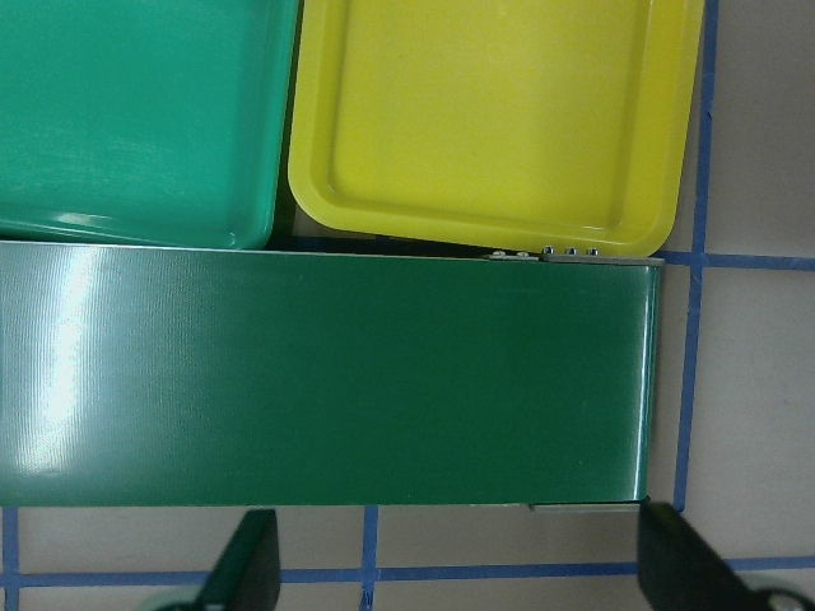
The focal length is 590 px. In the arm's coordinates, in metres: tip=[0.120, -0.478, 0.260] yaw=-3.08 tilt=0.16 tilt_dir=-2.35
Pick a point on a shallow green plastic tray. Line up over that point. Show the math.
Shallow green plastic tray: at (143, 107)
Going straight down, the gripper lands at: (394, 401)
Gap right in the image ≈ -0.158 m
Gap up in the image ≈ 0.191 m
Image right, in the arm's axes = (cos(yaw), sin(yaw)) = (cos(-3.08), sin(-3.08)) = (-0.998, -0.062)
Image up, in the arm's axes = (-sin(yaw), cos(yaw)) = (0.062, -0.998)
Move = gap right × image right + gap up × image up = -0.158 × (-0.998, -0.062) + 0.191 × (0.062, -0.998) = (0.170, -0.181) m
Target = tip + move = (0.120, -0.478) + (0.170, -0.181) = (0.290, -0.659) m
Distance to move = √(0.170² + (-0.181)²) = 0.248 m
Lined up before moving (within 0.02 m)? 0.248 ≥ 0.02, so no
